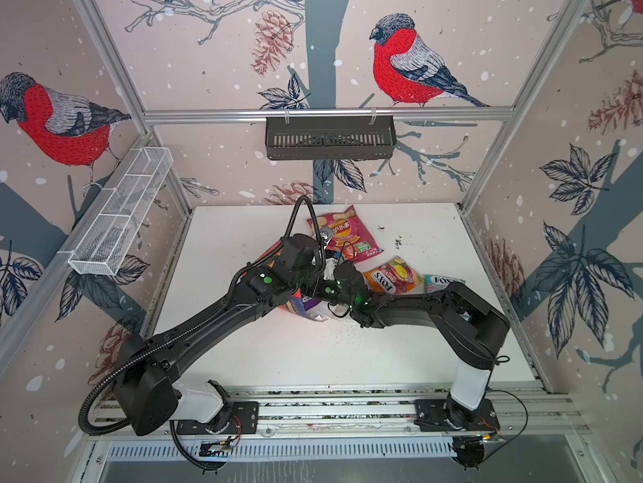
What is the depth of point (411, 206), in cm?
122.4
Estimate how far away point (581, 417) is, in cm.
75.1
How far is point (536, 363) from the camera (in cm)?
88.1
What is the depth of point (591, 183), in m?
0.681
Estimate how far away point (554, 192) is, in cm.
78.9
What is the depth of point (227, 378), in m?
0.825
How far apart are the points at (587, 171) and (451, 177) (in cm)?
49.4
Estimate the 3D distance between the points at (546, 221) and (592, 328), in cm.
29.1
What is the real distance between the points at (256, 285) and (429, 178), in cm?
90.8
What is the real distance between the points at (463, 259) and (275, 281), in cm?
81.3
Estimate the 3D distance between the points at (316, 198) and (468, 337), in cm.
86.4
